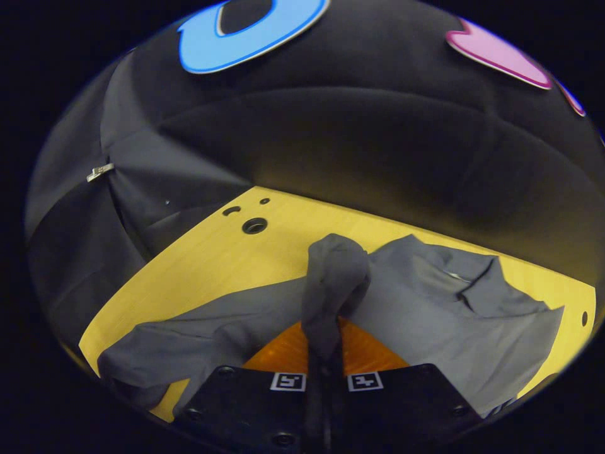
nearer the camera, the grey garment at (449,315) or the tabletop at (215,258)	The grey garment
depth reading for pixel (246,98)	9.3 inches
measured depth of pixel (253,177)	17.6 inches
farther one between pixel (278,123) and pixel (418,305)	Pixel (278,123)
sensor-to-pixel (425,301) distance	7.3 inches
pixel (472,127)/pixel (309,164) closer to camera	Pixel (472,127)
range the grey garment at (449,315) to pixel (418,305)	1.7 inches
